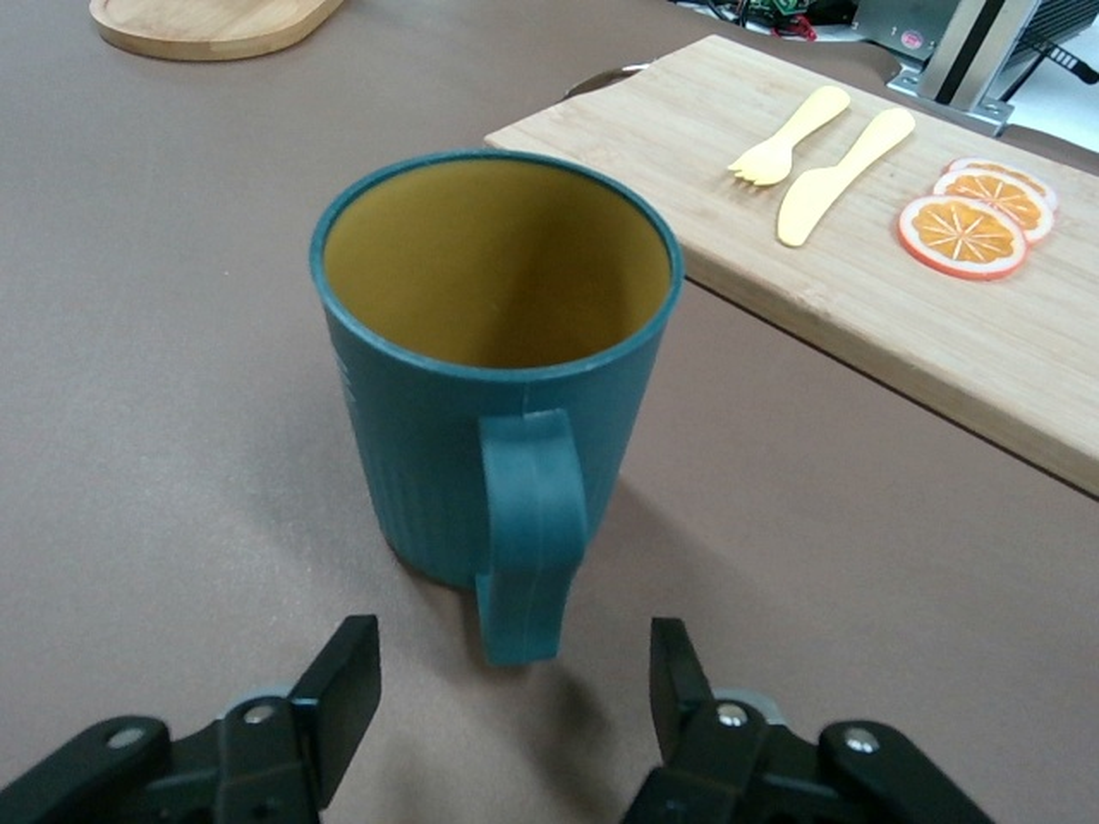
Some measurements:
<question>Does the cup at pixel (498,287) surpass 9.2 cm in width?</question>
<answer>nope</answer>
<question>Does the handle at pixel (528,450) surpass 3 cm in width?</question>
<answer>nope</answer>
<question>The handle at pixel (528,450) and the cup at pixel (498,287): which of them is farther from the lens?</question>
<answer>the cup</answer>
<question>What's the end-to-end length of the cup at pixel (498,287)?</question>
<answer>11.5 cm</answer>
